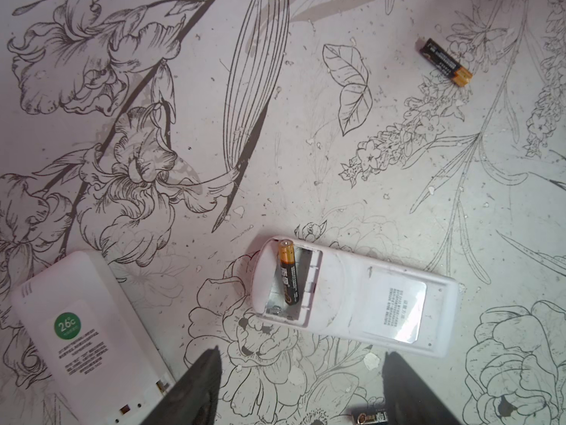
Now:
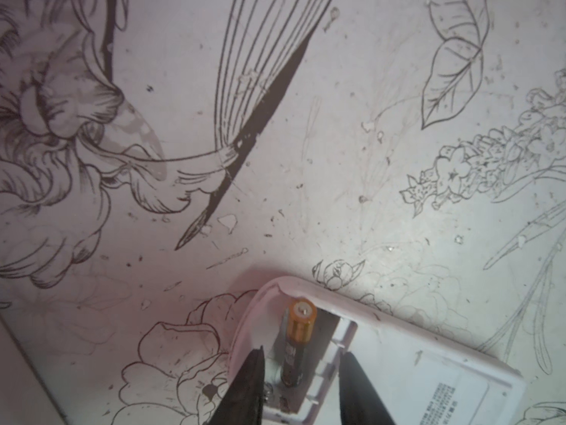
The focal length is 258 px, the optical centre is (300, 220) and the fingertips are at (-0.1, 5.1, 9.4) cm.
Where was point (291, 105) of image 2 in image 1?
[264, 140]
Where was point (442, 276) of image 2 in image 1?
[381, 222]
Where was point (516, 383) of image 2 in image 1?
[449, 283]
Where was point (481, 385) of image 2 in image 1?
[421, 286]
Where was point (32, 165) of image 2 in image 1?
[135, 198]
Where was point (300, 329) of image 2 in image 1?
[285, 253]
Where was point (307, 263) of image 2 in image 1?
[290, 228]
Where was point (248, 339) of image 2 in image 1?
[260, 275]
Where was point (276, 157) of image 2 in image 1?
[261, 169]
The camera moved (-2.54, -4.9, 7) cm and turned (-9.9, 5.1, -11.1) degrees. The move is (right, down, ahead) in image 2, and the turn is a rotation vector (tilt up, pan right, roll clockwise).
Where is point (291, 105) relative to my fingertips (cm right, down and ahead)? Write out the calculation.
In image 1: (264, 140)
Lens distortion: small
Corrected for the turn = (264, 140) rotated by (9.9, -5.1, 11.1) degrees = (259, 78)
Disparity in x = 259 - 291 = -32 px
Pixels from centre = 259 - 300 = -41 px
Depth = (focal length * move right - pixels from centre * move ahead) / disparity = (258 * (-2.54) - (-41) * 7) / (-32) = (-655.32 - (-287)) / (-32) = -368.32 / (-32) = 11.5 cm
Right of the camera: about -0.4 cm
Down from the camera: about -4.8 cm
From the fingertips = (right, down, depth) - fingertips = (-0.4, -4.8, 11.5) - (-0.1, 5.1, 9.4) = (-0.3, -9.9, 2.1) cm
If I closed now, would that point be between the fingertips? no
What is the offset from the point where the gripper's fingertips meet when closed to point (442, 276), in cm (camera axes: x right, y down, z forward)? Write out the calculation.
In image 1: (381, 222)
Lens distortion: small
Corrected for the turn = (381, 222) rotated by (9.9, -5.1, 11.1) degrees = (359, 191)
Disparity in y = 191 - 276 = -85 px
Pixels from centre = 191 - 220 = -29 px
Depth = (focal length * move down - pixels from centre * move ahead) / disparity = (258 * (-4.9) - (-29) * 7) / (-85) = (-1264.2 - (-203)) / (-85) = -1061.2 / (-85) = 12.5 cm
Right of the camera: about 6.9 cm
Down from the camera: about 2.5 cm
From the fingertips = (right, down, depth) - fingertips = (6.9, 2.5, 12.5) - (-0.1, 5.1, 9.4) = (7.0, -2.6, 3.1) cm
If I closed now, would that point be between the fingertips? no
